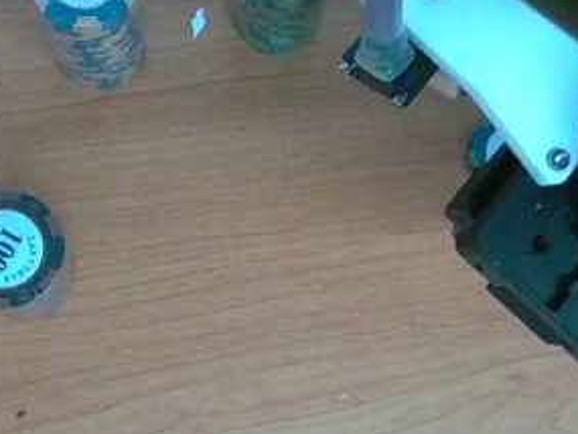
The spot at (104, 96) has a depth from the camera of 13.1 inches.
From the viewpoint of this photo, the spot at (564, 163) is 8.7 inches away.
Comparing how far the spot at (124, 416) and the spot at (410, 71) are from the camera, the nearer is the spot at (410, 71).
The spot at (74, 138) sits 12.9 inches from the camera.
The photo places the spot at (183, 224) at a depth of 13.0 inches.
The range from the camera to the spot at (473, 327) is 13.5 inches.
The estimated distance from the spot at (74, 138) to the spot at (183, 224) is 2.3 inches.
